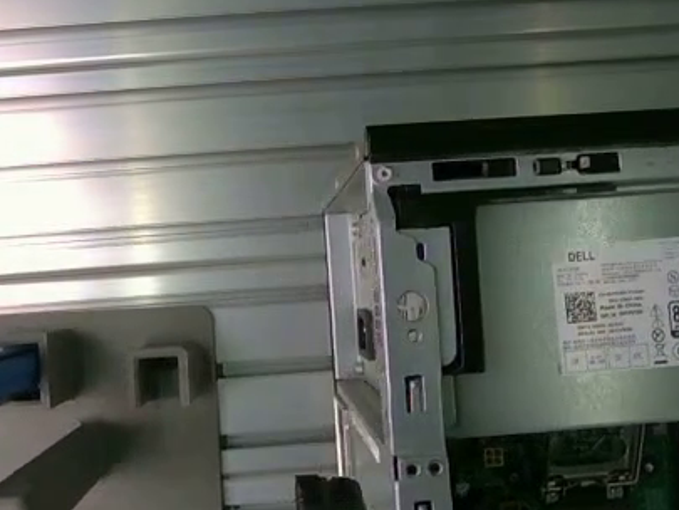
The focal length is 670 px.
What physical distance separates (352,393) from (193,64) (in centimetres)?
20.6

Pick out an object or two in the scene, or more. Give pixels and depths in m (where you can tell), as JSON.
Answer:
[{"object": "grey fixture", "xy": [82, 502]}, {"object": "power supply", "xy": [651, 307], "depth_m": 0.229}]

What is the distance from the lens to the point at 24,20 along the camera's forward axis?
36.8 cm

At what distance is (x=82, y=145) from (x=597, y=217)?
27.5 centimetres

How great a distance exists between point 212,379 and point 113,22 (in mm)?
213

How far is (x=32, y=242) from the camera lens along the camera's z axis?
0.362 meters

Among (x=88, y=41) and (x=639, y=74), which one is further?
(x=639, y=74)

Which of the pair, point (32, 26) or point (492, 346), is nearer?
point (492, 346)

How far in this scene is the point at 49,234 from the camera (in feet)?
1.192

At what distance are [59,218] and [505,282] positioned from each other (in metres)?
0.257

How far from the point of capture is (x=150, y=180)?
1.216ft

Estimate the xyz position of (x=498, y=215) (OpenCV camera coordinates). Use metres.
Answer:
(0.052, -0.013, 0.225)

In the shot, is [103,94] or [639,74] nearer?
[103,94]

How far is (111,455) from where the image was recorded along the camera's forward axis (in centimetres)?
35.6

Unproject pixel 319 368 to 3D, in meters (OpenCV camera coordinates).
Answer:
(-0.012, 0.064, 0.375)

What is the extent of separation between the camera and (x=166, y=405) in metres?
0.360

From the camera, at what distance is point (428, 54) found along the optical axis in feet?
1.281

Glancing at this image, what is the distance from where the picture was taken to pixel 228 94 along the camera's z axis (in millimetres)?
378
